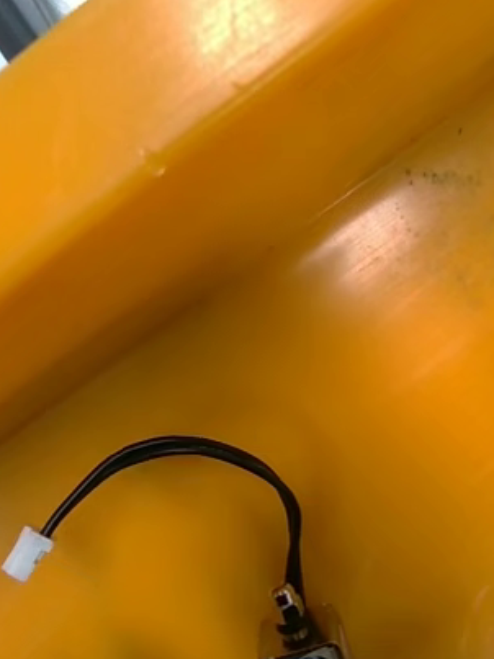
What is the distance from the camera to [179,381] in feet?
0.41

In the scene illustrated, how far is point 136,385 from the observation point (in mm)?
126

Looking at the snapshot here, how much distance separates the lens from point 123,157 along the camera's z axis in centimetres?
5.7

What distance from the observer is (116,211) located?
59 mm

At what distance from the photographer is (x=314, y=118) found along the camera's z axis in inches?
2.81

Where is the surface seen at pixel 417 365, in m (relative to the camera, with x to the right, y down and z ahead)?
(0.032, 0.007, 0.121)

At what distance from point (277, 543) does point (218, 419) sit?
0.03 m

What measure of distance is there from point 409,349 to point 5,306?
0.08m

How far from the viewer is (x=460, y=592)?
12.1cm

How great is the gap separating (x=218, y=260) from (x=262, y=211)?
1.4cm

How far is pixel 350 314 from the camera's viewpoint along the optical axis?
0.399ft

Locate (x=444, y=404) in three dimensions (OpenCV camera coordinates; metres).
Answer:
(0.037, 0.014, 0.120)

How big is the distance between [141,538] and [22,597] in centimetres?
2.9

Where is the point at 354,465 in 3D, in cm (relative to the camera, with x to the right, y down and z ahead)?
(2.1, 2.6, 12.2)

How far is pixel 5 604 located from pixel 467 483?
0.10 m

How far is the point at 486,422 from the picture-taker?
12.0cm

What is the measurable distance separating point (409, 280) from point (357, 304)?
0.01 meters

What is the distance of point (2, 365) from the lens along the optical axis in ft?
0.26
